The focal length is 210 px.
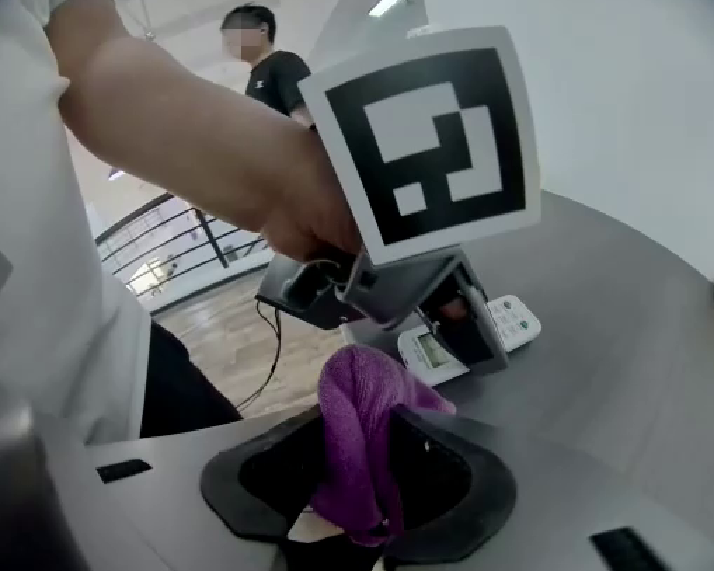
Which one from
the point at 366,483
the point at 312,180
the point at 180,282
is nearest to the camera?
the point at 366,483

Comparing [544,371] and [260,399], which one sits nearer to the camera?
[544,371]

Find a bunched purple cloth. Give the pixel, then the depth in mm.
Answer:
[369,439], 70 mm

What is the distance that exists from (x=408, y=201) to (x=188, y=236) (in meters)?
2.614

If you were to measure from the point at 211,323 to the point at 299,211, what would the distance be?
1.845 m

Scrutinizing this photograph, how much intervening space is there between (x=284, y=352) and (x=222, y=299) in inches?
39.98

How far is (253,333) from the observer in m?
1.350

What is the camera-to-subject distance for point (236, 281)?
6.395 ft

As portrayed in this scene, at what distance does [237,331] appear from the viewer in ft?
4.534

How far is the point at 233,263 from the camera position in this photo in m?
2.117

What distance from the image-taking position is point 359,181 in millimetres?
78

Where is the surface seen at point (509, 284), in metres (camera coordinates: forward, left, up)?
(0.233, -0.191, 0.004)

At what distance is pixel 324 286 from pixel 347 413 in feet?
0.258

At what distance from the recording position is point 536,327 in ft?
0.522

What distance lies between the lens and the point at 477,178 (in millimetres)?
71

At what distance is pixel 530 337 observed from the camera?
0.156m

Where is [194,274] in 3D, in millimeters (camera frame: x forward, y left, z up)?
(2016, 1800, 152)

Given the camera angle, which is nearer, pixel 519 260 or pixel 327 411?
pixel 327 411
